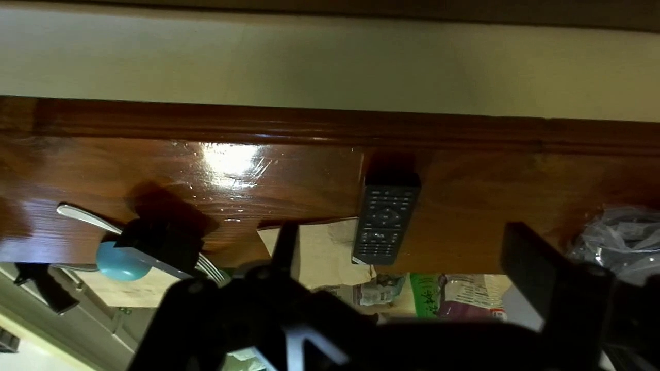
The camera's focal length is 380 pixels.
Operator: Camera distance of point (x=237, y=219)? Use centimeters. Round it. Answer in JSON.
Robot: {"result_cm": 45}
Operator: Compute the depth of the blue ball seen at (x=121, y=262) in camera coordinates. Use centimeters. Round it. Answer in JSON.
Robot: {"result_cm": 45}
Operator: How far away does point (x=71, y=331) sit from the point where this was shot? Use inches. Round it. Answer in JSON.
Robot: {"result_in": 52}
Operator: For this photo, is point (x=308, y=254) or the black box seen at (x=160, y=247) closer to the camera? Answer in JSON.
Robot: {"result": "black box seen at (x=160, y=247)"}
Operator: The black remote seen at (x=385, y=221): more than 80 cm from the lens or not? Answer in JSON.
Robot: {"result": false}
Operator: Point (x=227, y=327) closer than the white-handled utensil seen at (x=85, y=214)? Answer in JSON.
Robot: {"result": true}
